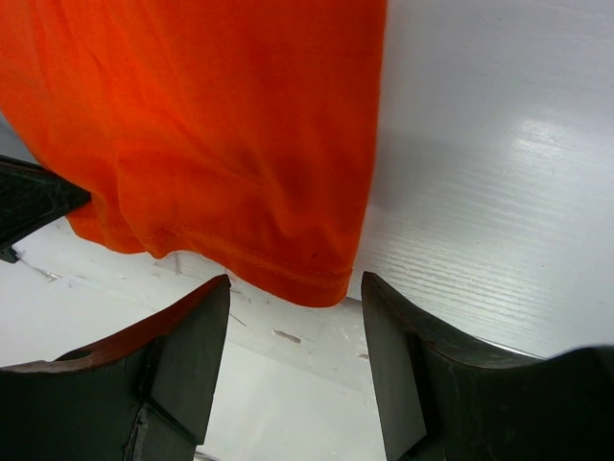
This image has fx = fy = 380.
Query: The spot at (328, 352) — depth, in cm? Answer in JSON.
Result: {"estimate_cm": 23.4}
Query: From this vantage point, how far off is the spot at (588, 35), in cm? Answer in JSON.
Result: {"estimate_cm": 9.5}
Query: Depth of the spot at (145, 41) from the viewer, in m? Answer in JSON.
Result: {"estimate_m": 0.124}
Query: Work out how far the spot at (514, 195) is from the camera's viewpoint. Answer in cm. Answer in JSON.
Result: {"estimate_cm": 12.8}
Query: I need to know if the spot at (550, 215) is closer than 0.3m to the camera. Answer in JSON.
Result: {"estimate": true}
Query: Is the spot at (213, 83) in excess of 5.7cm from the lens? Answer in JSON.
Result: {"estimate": true}
